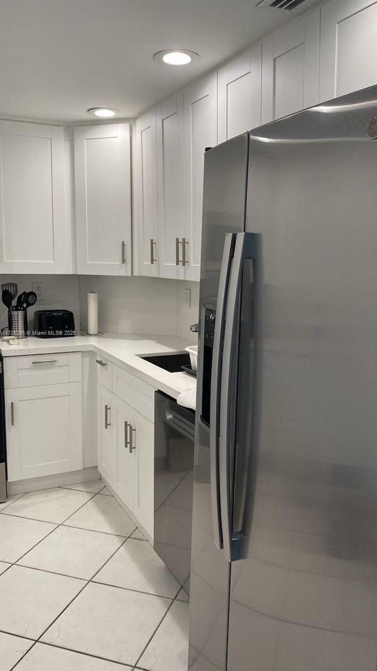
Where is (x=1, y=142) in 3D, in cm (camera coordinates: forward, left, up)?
(328, 116, 119)

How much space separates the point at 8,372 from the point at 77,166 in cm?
138

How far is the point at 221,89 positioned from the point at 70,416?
2103 millimetres

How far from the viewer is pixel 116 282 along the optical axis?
383 cm

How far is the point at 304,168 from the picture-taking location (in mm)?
1036

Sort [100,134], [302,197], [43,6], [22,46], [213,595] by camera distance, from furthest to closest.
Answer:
[100,134] → [22,46] → [43,6] → [213,595] → [302,197]

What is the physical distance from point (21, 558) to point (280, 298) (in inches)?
84.2

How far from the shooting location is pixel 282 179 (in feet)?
3.62

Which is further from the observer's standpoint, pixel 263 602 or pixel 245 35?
pixel 245 35

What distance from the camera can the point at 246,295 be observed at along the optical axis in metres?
1.22

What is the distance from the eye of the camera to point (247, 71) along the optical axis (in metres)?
2.14

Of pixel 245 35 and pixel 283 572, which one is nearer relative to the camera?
pixel 283 572

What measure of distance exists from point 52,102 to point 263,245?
2319 mm

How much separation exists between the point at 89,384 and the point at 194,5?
223 centimetres

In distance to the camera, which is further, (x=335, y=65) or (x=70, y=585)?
(x=70, y=585)

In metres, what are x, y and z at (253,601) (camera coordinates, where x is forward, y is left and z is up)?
(1.29, -0.16, -0.65)

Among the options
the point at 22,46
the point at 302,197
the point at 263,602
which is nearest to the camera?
the point at 302,197

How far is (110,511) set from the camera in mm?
3086

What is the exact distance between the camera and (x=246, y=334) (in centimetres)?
122

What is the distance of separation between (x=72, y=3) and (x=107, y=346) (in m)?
1.87

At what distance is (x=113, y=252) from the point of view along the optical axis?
3.44 m

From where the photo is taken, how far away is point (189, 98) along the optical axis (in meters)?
2.61

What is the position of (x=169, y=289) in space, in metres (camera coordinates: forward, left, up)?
(3.67, 0.13, 0.32)
